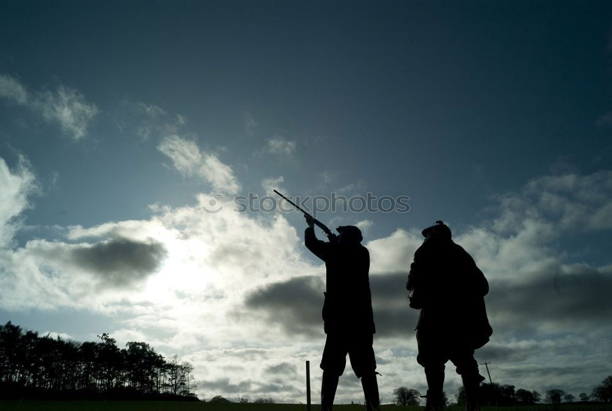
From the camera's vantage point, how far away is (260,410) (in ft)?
60.4

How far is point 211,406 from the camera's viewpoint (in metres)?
24.3

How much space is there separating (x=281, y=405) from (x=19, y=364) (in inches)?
2750

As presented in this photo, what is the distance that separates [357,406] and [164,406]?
12877 mm

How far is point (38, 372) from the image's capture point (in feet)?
244

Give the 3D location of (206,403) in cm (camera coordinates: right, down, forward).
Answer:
(-896, 1784, 3172)

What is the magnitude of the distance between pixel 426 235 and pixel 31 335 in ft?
299

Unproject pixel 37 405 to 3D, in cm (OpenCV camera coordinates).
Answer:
(-1605, 1192, 2100)

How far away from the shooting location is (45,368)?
76000 mm

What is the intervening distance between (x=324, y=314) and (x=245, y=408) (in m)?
18.8

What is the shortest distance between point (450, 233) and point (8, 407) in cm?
2169

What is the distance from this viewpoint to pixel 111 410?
55.2ft

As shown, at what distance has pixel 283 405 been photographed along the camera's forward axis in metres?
27.1

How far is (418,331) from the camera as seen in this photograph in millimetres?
4957

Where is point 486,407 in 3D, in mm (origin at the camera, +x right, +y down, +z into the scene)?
(3878, 4324, 7547)

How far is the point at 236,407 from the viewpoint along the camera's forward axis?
2294 cm

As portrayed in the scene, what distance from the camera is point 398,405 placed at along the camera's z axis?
85.8 feet
